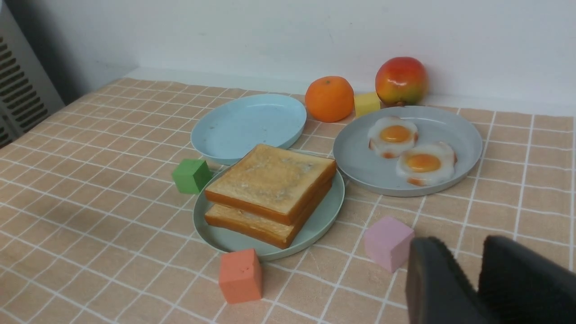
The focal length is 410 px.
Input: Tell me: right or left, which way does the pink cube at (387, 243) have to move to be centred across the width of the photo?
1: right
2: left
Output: 2
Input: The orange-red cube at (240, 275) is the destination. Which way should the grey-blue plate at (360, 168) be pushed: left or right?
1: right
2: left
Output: 2
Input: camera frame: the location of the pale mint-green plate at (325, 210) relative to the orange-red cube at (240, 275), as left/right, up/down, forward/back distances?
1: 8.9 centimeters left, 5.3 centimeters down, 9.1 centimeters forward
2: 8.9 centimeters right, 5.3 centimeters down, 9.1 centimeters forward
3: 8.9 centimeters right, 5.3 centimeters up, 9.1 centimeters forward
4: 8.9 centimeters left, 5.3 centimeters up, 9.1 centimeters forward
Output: 3
